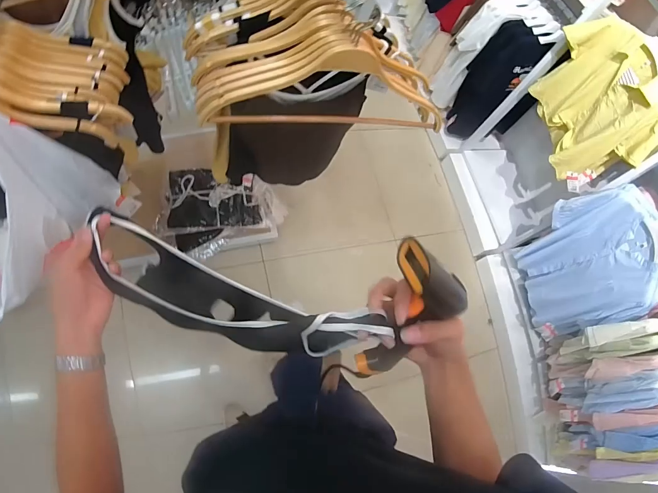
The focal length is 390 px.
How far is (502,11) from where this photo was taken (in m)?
1.165

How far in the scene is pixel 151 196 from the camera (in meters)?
1.290

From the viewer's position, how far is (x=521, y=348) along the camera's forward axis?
146.1cm

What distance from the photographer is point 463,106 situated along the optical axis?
155.9cm

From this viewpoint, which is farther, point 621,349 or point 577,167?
point 577,167

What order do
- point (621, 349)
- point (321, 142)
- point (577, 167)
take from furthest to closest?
1. point (577, 167)
2. point (621, 349)
3. point (321, 142)

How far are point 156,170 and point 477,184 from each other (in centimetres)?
134.5

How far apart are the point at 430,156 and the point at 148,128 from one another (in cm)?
131.1

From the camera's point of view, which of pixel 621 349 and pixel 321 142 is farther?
pixel 621 349

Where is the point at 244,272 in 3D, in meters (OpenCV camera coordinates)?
(-0.310, 0.097, 1.408)

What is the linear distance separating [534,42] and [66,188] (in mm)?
1478

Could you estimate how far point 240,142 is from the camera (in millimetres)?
787

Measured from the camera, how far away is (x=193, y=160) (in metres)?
1.469

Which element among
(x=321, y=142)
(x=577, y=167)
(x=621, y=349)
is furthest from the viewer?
(x=577, y=167)

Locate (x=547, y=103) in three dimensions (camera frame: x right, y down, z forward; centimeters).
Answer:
(79.9, -52.9, 117.4)

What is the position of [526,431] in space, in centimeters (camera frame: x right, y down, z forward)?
(88.5, 78.1, 139.0)

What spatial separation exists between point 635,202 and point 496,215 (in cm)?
71.4

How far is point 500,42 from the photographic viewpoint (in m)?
1.227

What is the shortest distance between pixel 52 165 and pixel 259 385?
1.055m

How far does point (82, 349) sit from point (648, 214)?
1.400 metres

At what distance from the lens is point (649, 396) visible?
80.5 centimetres

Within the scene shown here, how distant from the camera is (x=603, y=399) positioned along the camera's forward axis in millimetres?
947
